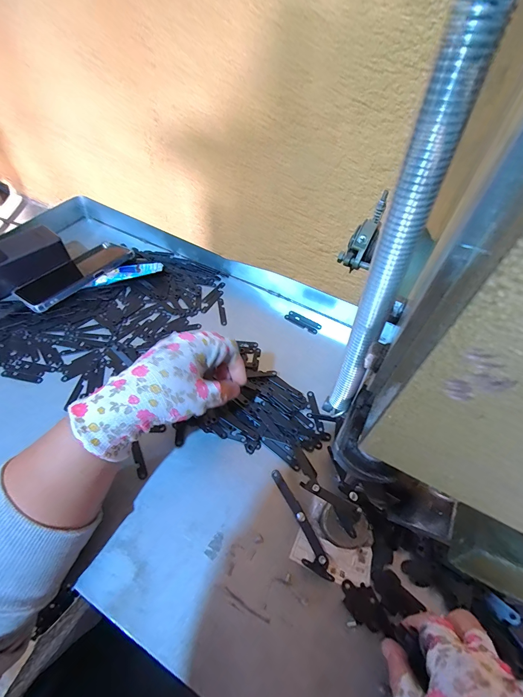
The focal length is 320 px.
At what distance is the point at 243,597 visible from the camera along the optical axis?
0.260m

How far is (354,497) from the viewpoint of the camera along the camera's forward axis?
297 mm

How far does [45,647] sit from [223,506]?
0.893 feet

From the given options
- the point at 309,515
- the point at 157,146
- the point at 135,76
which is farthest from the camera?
the point at 157,146

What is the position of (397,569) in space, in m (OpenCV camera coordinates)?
(0.118, 0.192, 0.276)

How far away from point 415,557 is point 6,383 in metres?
0.467

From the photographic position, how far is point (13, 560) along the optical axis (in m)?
0.216

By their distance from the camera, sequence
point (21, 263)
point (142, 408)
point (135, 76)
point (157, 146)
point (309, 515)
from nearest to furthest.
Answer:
point (142, 408)
point (309, 515)
point (21, 263)
point (135, 76)
point (157, 146)

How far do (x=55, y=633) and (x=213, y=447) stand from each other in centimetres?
27.9

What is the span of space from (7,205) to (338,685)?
2.557m

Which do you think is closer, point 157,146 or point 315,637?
point 315,637

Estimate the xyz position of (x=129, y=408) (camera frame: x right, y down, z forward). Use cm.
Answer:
(-10.1, 4.6, 24.2)

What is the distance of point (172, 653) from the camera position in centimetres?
23.9

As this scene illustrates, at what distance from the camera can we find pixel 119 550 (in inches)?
10.83

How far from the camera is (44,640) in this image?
1.130 feet

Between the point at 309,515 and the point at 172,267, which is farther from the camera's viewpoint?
the point at 172,267

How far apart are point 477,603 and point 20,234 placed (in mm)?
693

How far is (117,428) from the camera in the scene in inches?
9.50

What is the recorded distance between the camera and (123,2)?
3.170 ft

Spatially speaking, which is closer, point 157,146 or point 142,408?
point 142,408

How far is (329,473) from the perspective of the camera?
32.8 centimetres

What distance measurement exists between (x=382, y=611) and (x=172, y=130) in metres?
1.503

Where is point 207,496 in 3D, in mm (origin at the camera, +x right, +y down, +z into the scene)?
(-52, 143, 308)
